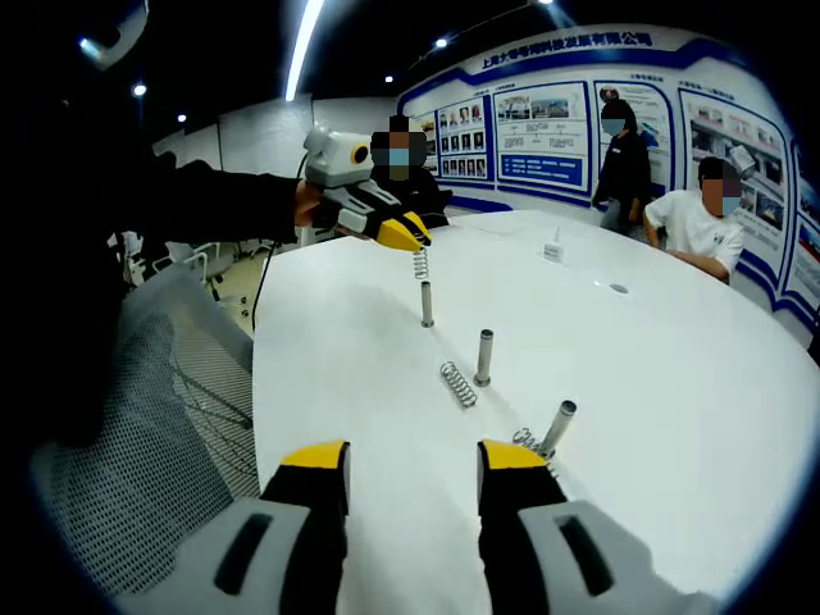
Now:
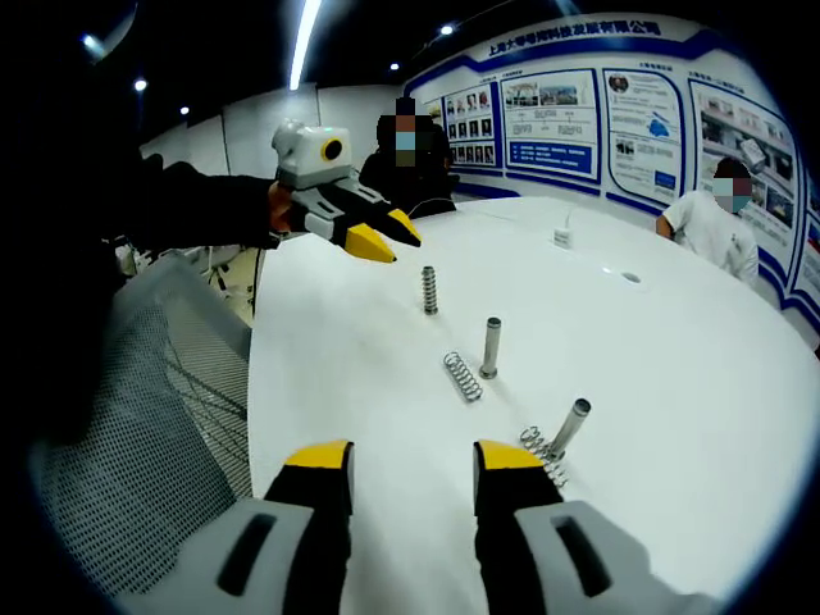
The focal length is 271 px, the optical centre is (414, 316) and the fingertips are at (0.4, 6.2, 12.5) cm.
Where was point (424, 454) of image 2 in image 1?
[424, 456]
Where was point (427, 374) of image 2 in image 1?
[423, 382]
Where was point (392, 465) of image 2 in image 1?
[394, 468]
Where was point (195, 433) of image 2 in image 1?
[200, 441]
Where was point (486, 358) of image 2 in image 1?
[479, 367]
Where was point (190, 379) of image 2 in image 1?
[195, 388]
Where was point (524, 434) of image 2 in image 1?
[516, 436]
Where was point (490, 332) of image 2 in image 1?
[483, 343]
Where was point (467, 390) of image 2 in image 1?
[463, 397]
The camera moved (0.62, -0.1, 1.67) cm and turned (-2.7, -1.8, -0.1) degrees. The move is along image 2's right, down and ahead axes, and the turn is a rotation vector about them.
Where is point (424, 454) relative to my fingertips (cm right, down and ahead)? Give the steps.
Match in image 1: (424, 456)
Lens distortion: too large to triangulate
Depth ~ 17.5 cm
Right of the camera ~ 0.7 cm
Down from the camera ~ 9.8 cm
Offset = (right, down, depth) - fingertips = (0.7, 9.8, 17.5) - (0.4, 6.2, 12.5) = (0.3, 3.6, 5.0) cm
Between the fingers? no
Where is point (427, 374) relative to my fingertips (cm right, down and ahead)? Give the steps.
Match in image 1: (423, 382)
Lens distortion: small
Corrected for the turn = (423, 382) rotated by (2.7, 1.8, 0.1) degrees = (431, 369)
Shift in y = 369 - 374 = -5 px, too small to triangulate
Depth ~ 24.2 cm
Right of the camera = (x - centre x) * depth / focal length = (427 - 414) * 24.2 / 271 = 1.2 cm
Down from the camera = (y - centre y) * depth / focal length = (374 - 316) * 24.2 / 271 = 5.2 cm
Offset = (right, down, depth) - fingertips = (1.2, 5.2, 24.2) - (0.4, 6.2, 12.5) = (0.8, -1.0, 11.7) cm
Between the fingers? no
